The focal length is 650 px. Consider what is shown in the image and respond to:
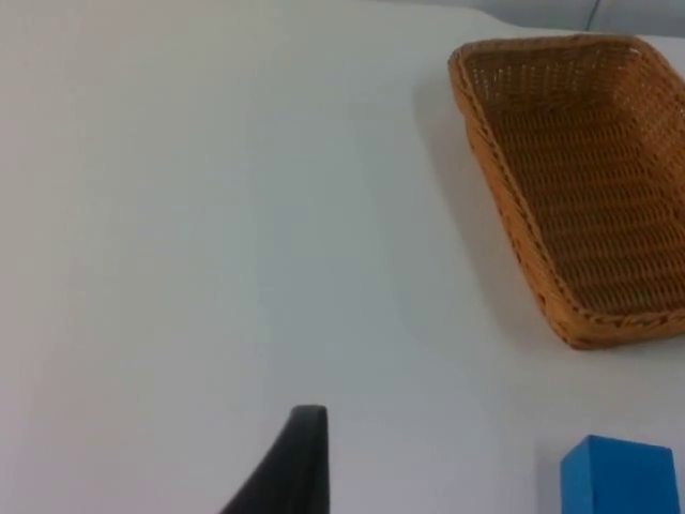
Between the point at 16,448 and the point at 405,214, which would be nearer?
the point at 16,448

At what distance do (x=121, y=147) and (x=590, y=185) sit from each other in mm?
389

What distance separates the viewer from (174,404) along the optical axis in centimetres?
42.0

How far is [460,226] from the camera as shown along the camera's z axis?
0.525 m

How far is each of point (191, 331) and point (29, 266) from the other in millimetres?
129

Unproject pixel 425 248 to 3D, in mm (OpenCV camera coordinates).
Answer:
(61, -16, 509)

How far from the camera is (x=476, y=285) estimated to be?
492 mm

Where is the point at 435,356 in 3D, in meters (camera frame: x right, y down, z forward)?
(0.061, 0.060, 0.454)

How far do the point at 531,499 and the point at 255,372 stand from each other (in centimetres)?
19.1

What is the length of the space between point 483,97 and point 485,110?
0.012 meters

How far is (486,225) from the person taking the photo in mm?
527

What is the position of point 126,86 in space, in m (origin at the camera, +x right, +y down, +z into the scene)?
(-0.197, -0.163, 0.591)

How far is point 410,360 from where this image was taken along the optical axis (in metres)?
0.451

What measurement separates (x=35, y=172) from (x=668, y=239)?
1.641ft

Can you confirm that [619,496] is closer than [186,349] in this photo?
Yes

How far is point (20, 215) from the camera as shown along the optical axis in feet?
1.633

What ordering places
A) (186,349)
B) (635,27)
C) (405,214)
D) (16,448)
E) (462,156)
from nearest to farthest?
(16,448), (186,349), (405,214), (462,156), (635,27)

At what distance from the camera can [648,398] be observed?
0.448m

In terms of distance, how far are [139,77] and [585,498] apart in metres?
0.497

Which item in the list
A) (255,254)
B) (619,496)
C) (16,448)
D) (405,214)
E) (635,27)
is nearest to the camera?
(619,496)

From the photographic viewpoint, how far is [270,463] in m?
0.092

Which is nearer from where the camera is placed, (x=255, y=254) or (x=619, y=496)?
(x=619, y=496)

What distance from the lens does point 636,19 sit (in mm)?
719
